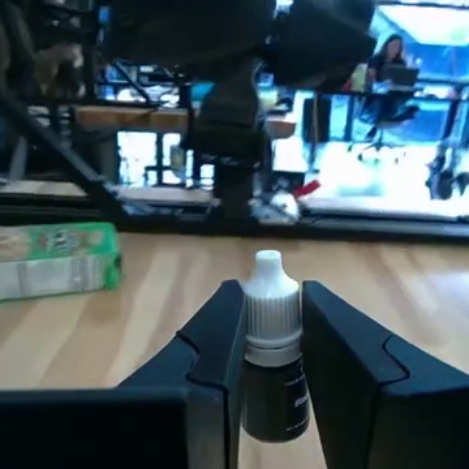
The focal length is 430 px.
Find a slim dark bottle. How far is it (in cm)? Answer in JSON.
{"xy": [275, 391], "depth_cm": 10.0}
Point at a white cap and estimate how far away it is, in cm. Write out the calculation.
Location: (272, 288)
Endpoints: (269, 250), (275, 366)
Span in the image = √((275 - 269)² + (366 - 250)²) = 116 px
Physical span ≈ 2.6 cm
Distance = focal length × physical span / span in the image = 430 × 2.6 / 116 = 9.6 cm
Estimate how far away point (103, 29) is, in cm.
19.4
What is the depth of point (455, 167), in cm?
341.3
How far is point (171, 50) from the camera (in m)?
0.196
